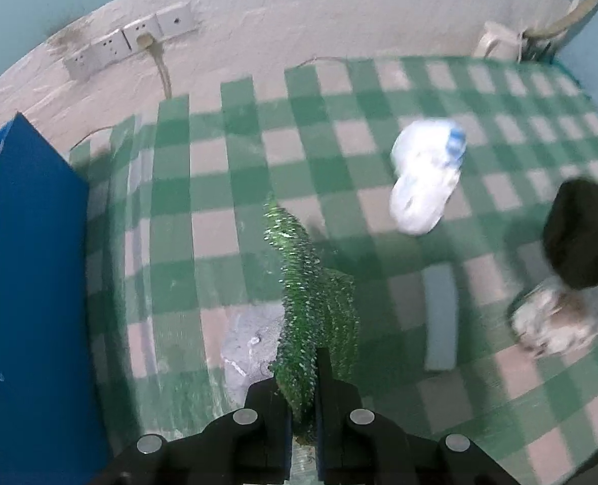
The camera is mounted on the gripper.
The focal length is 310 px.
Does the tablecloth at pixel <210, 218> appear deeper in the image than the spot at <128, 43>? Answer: no
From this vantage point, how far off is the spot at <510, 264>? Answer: ~0.200m
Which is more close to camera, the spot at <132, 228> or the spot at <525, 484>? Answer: the spot at <525, 484>
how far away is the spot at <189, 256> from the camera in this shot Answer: ~0.193m
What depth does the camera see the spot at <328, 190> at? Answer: ~0.226m
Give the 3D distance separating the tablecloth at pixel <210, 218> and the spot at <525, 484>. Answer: ~0.282m
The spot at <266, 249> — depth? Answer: ~0.203m
